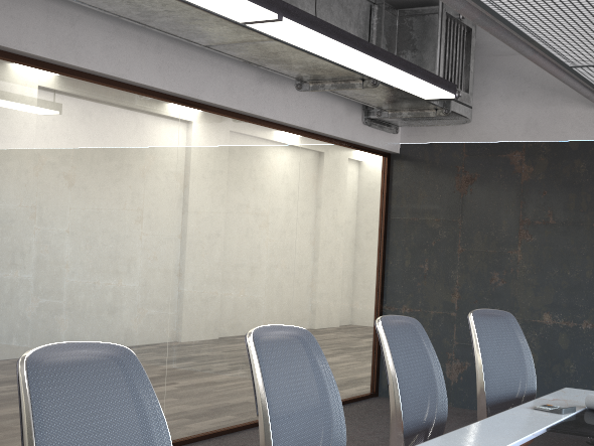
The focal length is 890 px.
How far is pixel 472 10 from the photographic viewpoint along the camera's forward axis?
4.94 metres

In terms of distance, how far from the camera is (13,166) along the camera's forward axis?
16.8 ft

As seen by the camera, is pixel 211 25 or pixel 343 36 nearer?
pixel 343 36

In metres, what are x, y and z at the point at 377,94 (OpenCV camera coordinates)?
(0.63, -1.00, 6.96)

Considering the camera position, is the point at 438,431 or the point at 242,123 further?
the point at 242,123

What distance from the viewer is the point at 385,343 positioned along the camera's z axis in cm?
378

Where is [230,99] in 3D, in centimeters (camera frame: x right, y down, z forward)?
(-48, -90, 656)

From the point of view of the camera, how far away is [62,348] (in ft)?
7.85

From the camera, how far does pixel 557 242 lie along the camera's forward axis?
7.95 metres

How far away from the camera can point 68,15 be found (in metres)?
5.28

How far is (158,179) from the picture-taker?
613 centimetres

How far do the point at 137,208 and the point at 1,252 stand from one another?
109 cm

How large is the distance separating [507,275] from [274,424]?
5639mm

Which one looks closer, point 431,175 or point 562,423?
point 562,423

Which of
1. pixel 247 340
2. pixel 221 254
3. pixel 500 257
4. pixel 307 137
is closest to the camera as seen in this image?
pixel 247 340

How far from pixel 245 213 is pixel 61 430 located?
4.77 m

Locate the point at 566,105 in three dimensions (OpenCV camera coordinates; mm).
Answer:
(2442, -1070, 7980)

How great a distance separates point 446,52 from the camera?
6.66m

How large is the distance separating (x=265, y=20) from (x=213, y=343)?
3248mm

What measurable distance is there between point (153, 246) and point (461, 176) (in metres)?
3.55

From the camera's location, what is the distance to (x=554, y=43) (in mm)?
3514

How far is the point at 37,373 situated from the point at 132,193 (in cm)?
375

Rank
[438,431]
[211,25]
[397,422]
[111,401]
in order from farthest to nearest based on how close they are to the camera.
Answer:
[211,25]
[438,431]
[397,422]
[111,401]
